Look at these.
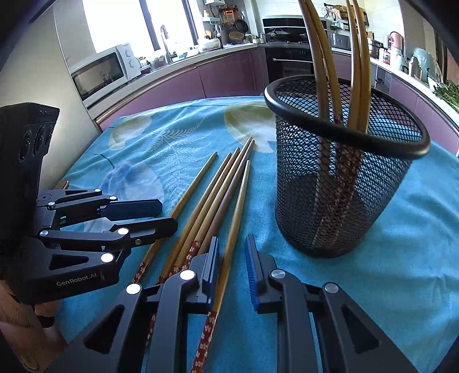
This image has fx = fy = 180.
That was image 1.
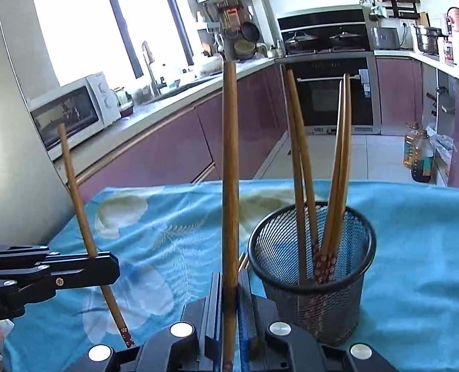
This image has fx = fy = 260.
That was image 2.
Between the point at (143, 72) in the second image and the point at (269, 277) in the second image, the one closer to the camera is the point at (269, 277) in the second image.
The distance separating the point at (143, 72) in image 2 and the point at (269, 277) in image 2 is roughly 1960 mm.
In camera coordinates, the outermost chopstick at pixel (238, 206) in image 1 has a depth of 147 mm.
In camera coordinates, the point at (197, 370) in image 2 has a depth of 61 mm.
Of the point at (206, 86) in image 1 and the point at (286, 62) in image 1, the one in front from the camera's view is the point at (206, 86) in image 1.
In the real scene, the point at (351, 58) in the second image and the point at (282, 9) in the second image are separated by 1041 mm, point to point.
